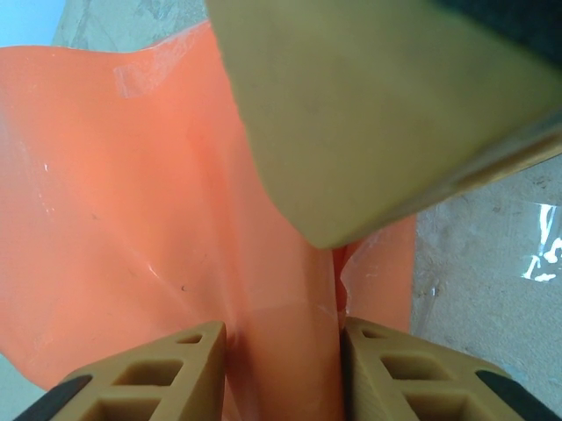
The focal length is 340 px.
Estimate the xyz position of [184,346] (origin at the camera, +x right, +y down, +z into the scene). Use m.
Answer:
(-0.020, 0.031, 0.075)

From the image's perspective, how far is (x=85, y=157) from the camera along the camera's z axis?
0.14 meters

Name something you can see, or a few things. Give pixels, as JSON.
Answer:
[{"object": "small clear scrap", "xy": [543, 254]}]

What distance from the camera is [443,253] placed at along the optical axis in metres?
0.13

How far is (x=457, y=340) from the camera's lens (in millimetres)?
124

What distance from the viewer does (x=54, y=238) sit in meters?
0.14

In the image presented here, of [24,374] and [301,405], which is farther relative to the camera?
[24,374]

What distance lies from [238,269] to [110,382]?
3.6 centimetres

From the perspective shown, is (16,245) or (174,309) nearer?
(174,309)

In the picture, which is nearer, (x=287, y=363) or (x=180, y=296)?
(x=287, y=363)

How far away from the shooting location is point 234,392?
0.09m

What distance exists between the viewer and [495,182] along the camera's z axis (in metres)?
0.13

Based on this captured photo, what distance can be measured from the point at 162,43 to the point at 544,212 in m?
0.15

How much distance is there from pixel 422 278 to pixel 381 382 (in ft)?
0.27

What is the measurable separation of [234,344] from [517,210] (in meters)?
0.11

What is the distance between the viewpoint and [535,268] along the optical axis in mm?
115

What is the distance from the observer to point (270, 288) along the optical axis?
0.257ft

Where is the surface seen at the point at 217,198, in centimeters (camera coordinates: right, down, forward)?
(-1.7, -0.3, 9.9)
